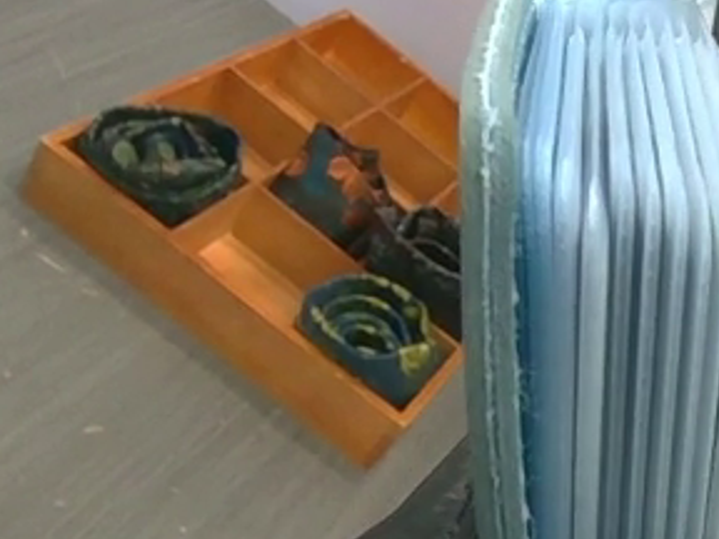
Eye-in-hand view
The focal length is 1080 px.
(1) How far away does the spot at (6, 203) sit from the point where this was shot?
Solution: 683mm.
(2) Estimate the distance from the camera to the spot at (86, 407).
Solution: 606mm.
(3) distance from the spot at (86, 407) to the spot at (495, 248)?
Solution: 547mm.
(4) Is the spot at (405, 71) nearer than 700mm to the camera or not? (yes/no)
Solution: No.
(5) Tell me how far into the scene the spot at (495, 248) sits, measured from the camera.
Solution: 85mm.
(6) Estimate the camera's range to the spot at (380, 243).
Solution: 695mm.
(7) What's the camera depth reading for the spot at (515, 160)?
Solution: 85mm.
(8) How far is the spot at (380, 243) away from the spot at (6, 203)?
Solution: 213mm.
